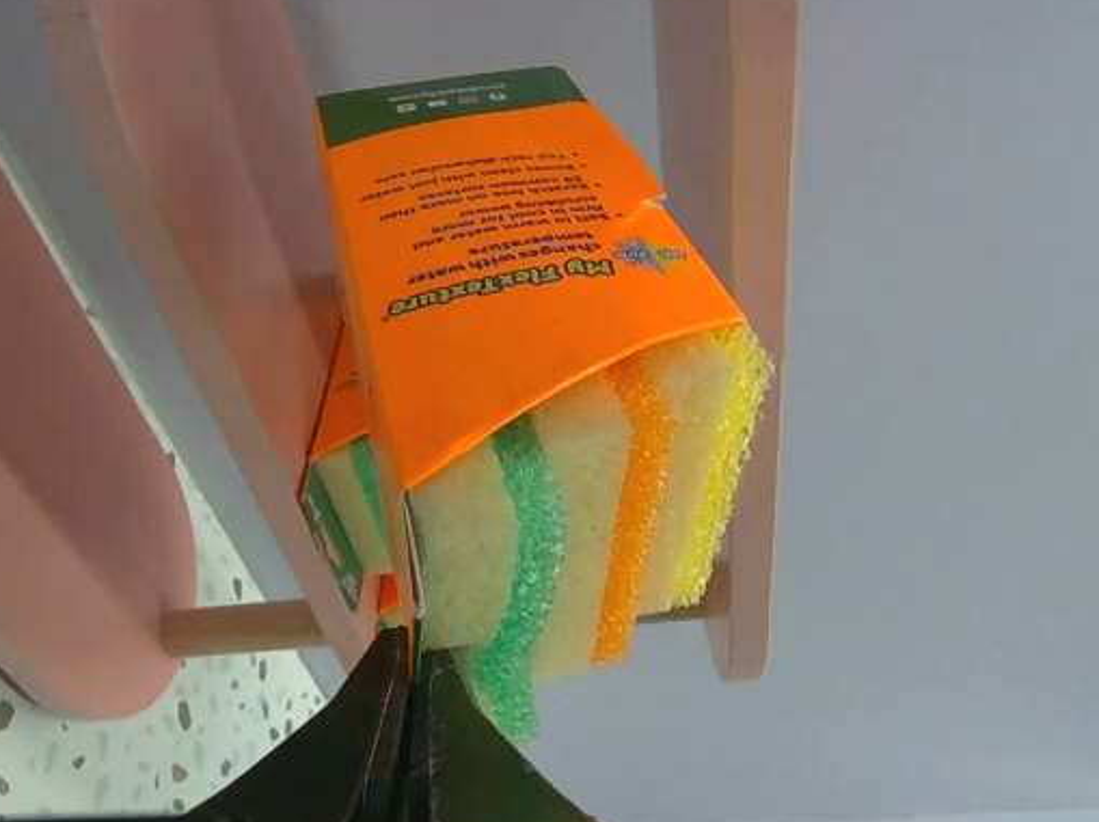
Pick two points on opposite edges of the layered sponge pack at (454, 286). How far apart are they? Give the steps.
True size ≈ 12.6 cm
Opposite edges: (332, 98), (662, 609)
Size in the image = √((662 - 332)² + (609 - 98)²) = 608 px
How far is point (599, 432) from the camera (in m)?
0.123
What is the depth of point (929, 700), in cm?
81.0
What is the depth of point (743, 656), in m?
0.349
